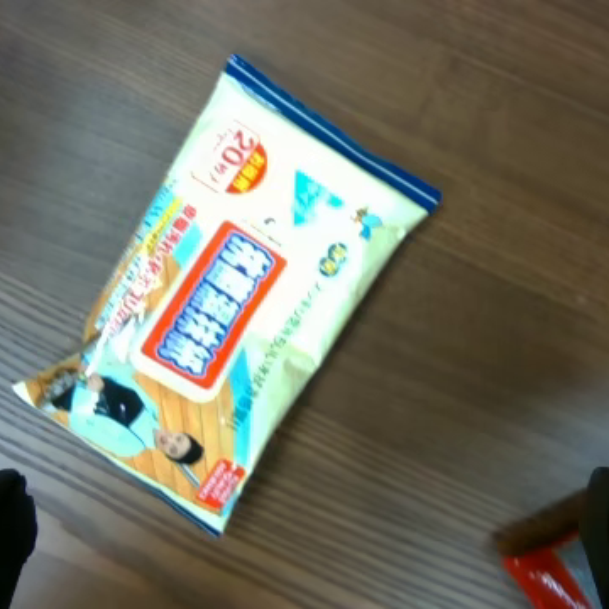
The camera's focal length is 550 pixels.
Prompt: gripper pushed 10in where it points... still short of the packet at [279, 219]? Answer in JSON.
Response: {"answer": false}

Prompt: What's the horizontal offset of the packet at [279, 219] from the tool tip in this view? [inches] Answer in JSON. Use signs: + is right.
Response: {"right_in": -0.5}

